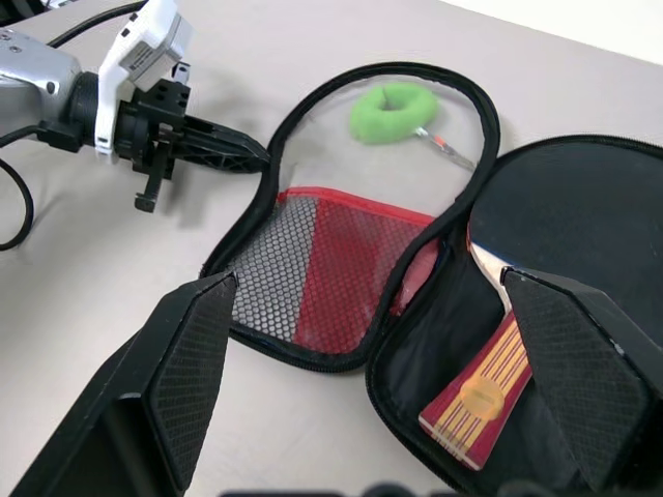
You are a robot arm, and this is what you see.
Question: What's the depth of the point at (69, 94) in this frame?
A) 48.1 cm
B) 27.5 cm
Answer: B)

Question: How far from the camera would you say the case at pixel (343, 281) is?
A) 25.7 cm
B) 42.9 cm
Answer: A)

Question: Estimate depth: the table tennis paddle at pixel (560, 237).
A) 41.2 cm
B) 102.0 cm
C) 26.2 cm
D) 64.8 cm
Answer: C)

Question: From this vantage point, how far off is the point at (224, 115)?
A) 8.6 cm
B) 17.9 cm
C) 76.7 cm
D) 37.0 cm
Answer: D)

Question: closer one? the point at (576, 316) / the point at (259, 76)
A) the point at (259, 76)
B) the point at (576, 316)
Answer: B)

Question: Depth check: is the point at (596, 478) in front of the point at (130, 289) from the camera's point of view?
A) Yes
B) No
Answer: A)

